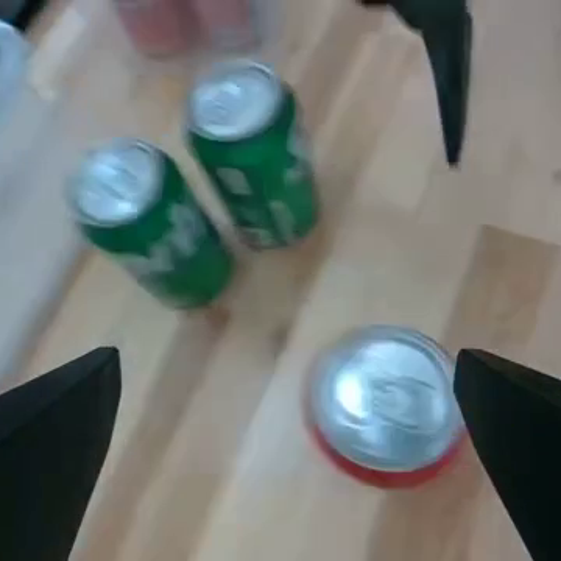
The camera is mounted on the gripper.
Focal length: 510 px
TCP-closest the red soda can located at (228, 36) or the green can located at (145, 223)	green can
